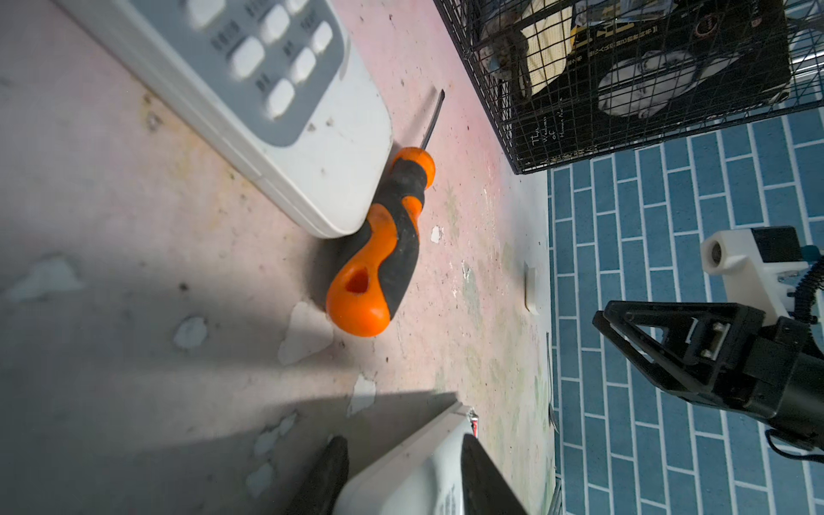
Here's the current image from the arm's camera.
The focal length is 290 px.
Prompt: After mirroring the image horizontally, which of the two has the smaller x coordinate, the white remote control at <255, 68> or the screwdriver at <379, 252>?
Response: The screwdriver.

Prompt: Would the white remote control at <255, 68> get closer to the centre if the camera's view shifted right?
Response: No.

